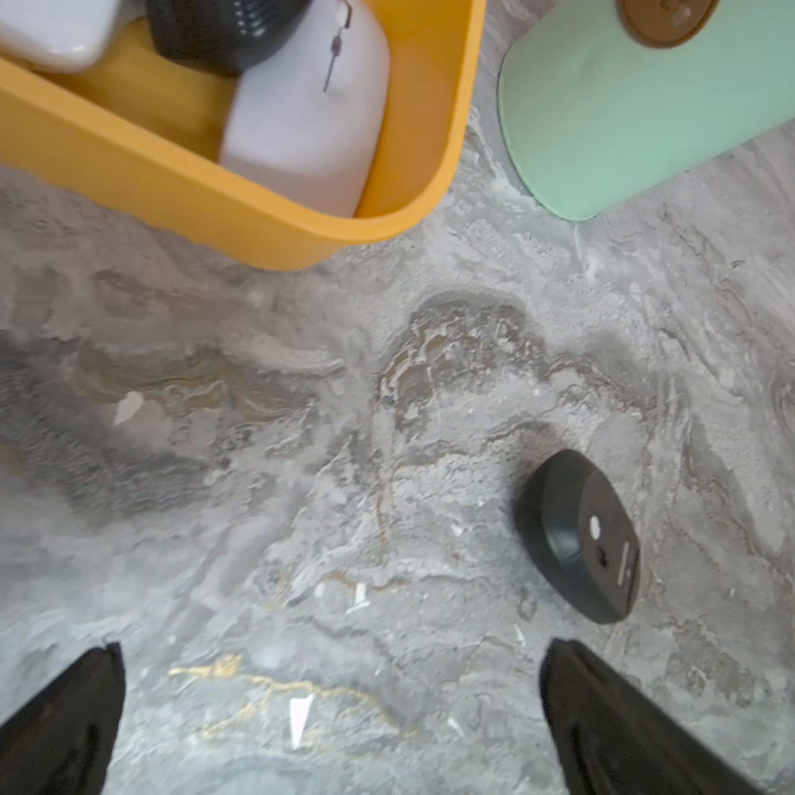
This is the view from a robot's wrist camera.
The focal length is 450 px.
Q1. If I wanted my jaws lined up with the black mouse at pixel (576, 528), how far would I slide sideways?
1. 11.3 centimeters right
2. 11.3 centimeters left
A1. 1

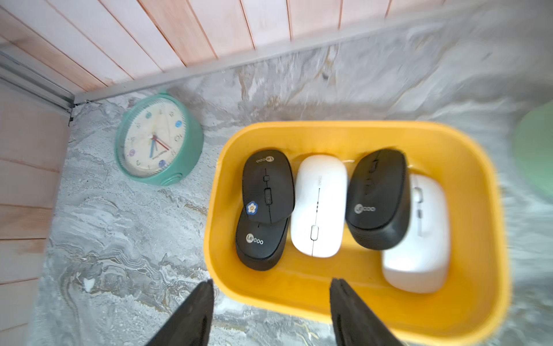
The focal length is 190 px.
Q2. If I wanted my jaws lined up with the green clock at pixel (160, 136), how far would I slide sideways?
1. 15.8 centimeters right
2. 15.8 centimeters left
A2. 2

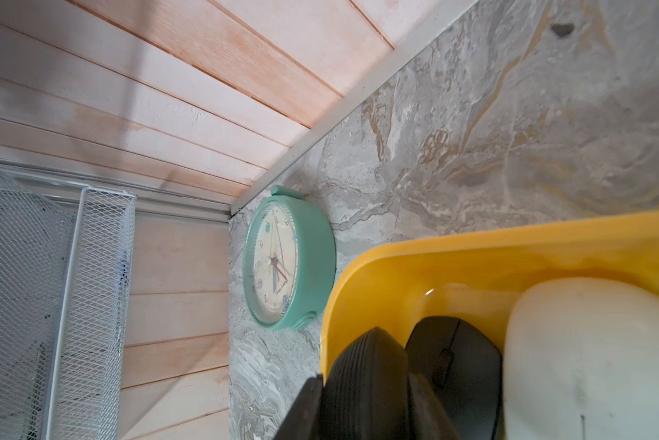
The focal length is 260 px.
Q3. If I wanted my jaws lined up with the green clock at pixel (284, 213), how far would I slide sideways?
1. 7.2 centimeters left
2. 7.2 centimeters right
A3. 1

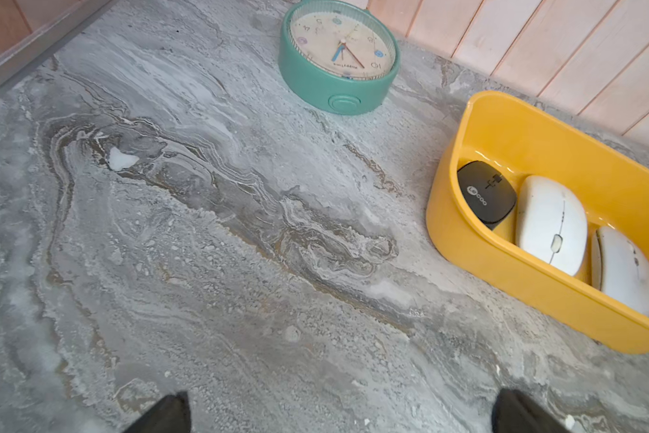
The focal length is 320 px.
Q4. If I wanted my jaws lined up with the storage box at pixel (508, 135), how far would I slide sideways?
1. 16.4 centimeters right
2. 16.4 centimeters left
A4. 1

